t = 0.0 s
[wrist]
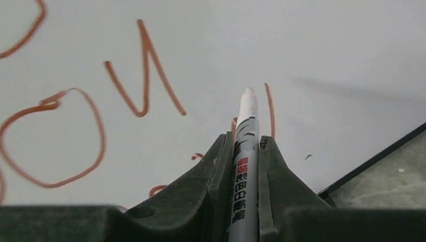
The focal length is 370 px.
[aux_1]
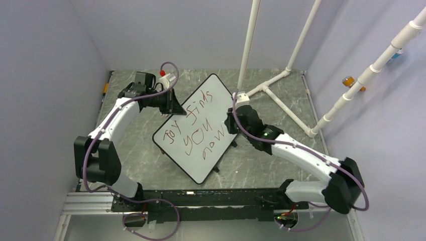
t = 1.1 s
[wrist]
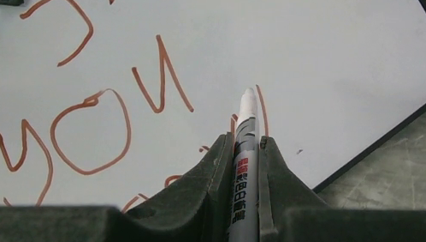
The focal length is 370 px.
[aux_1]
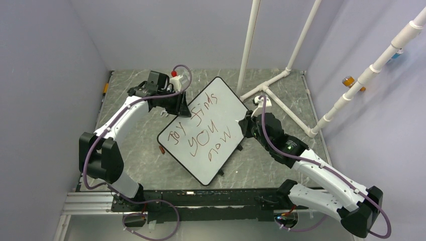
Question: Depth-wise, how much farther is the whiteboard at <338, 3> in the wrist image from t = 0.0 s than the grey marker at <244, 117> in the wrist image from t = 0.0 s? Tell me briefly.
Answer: Depth difference is 4.1 cm.

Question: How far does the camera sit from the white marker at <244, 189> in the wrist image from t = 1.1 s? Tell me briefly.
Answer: Roughly 11.3 cm.

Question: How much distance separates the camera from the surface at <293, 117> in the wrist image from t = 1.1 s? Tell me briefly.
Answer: About 29.5 cm.

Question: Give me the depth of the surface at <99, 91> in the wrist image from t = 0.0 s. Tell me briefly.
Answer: 22.2 cm, roughly.

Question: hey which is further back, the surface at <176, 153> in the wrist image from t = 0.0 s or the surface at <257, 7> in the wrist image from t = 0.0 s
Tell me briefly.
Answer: The surface at <176, 153> in the wrist image from t = 0.0 s, by depth.

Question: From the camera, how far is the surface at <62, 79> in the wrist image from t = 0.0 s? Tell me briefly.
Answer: About 22.0 cm from the camera.

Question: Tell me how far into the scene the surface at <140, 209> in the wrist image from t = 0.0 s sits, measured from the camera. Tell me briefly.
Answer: About 8.0 cm.

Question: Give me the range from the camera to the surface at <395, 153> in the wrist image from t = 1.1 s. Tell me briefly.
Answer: Looks like 32.1 cm.

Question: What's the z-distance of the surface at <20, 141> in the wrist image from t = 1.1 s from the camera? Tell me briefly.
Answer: 30.0 cm.

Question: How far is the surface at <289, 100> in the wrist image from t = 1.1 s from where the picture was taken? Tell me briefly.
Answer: It's 29.1 cm away.

